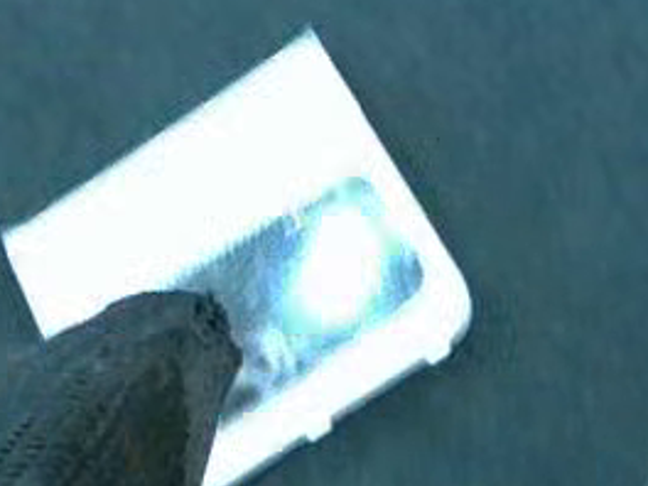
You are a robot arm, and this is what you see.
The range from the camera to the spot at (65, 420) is 3 inches.
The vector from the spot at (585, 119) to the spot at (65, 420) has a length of 26 inches.
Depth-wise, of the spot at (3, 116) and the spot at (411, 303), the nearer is the spot at (411, 303).
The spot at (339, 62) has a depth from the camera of 29 inches.
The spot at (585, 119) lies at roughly 28 inches from the camera.
